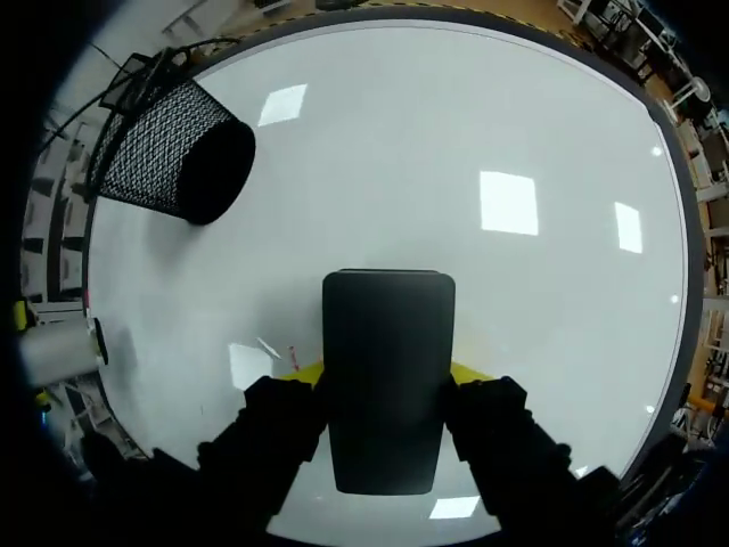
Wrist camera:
- Please tell me the depth of the small red fleck at x=293, y=357 as seen from the camera. I need it in centimeters. Number only.
= 12.3
- Is pixel x=575, y=286 farther from the camera than pixel x=224, y=320, or is it the other way around?
= pixel x=224, y=320
- Which is at a greater distance from the camera, pixel x=514, y=221 or pixel x=178, y=328?
= pixel x=178, y=328
- Can you tell how far pixel x=338, y=86 is from the camera, in centimeters? Number only.
= 12.2
